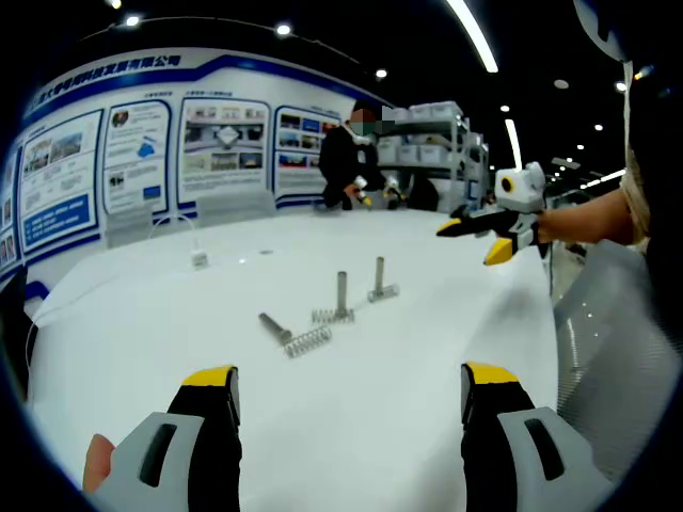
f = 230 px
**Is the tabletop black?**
No, it's white.

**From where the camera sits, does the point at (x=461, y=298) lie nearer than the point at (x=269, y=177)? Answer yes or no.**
yes

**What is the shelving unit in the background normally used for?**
It is used for storing bins and other items.

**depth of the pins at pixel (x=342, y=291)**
10.6 inches

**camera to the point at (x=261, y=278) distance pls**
15.0 inches

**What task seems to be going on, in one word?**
Assembly

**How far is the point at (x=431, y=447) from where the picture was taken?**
4.3 inches

